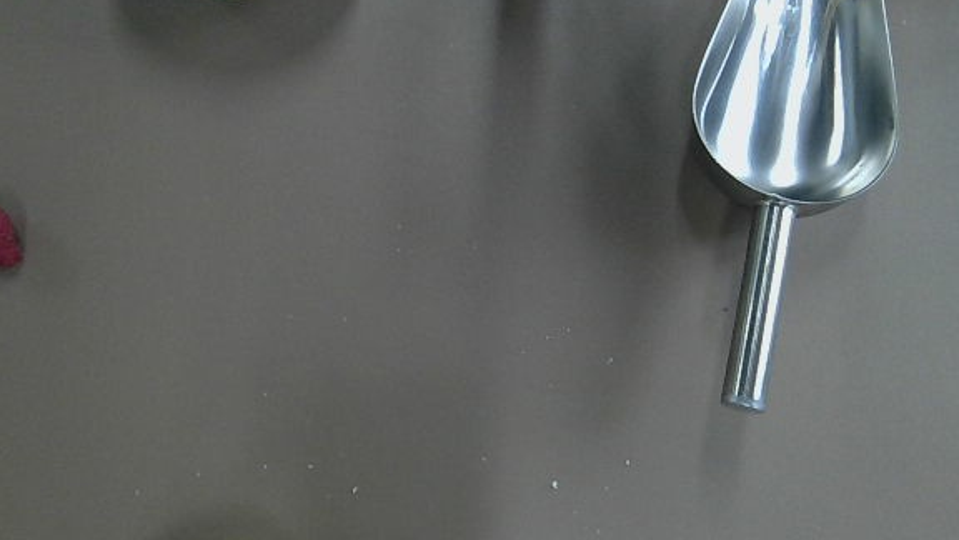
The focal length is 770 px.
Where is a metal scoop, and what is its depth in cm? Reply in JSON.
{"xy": [795, 92], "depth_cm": 38.2}
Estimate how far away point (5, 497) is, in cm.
37.6
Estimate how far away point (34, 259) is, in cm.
39.5
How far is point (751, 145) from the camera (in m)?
0.373
